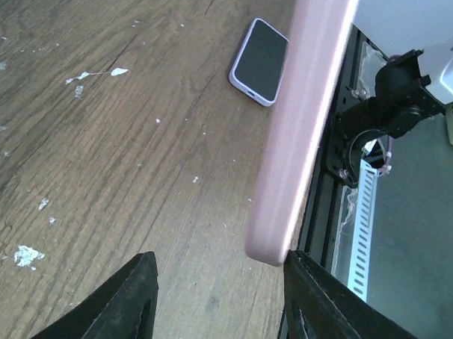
1. So how far away from us is the pink phone case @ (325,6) in this picture (mm)?
72 mm
2. Calculate the gripper-frame translation, excluding approach, that aligns the gripper with the pink phone case. In mm, please.
26 mm to the right and 76 mm up
